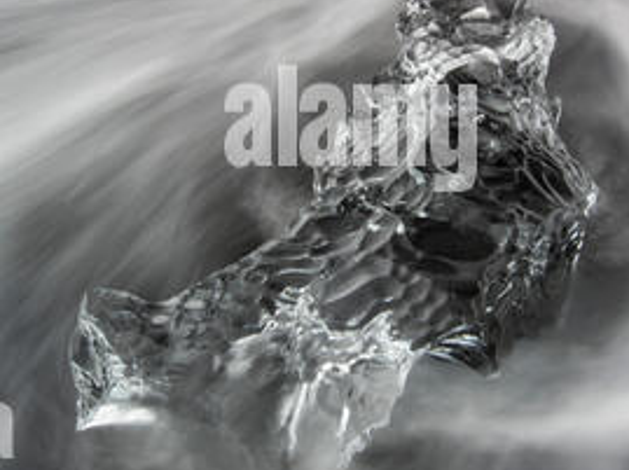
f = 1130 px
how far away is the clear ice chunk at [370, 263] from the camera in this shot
~53.9 inches.
